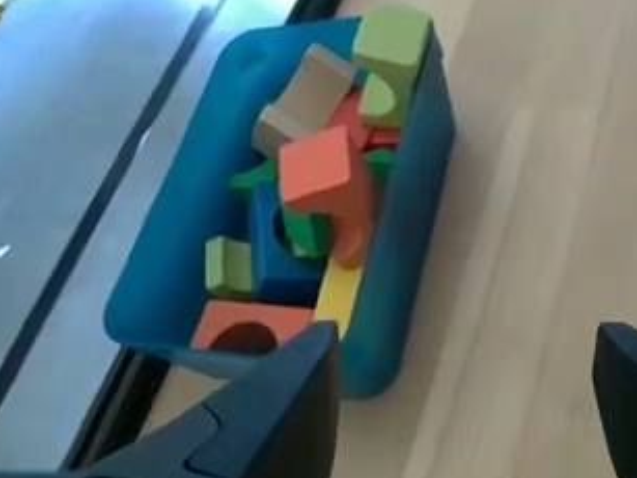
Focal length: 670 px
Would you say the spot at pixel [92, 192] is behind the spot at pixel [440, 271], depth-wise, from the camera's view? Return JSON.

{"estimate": true}

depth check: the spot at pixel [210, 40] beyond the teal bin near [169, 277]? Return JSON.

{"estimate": true}

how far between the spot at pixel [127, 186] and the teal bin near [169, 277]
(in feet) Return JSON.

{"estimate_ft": 5.5}

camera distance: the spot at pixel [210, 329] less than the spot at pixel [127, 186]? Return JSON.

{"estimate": true}

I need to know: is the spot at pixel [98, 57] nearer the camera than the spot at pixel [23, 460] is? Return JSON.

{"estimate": false}

